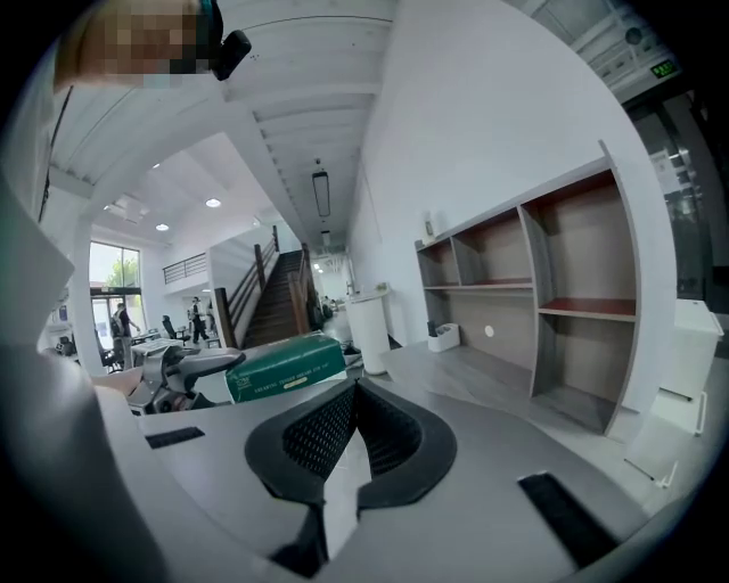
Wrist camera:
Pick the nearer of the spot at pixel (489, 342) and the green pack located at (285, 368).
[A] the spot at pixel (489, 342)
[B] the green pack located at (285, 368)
B

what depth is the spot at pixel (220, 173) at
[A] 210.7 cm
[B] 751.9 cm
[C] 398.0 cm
A

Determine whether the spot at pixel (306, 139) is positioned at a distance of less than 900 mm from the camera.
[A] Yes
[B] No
B

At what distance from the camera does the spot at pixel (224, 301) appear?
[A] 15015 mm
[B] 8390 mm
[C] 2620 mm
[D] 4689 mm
C

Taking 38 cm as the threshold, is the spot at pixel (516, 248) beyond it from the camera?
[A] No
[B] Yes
B

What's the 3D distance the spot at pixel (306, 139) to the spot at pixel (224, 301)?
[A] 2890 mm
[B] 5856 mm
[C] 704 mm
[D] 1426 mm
A

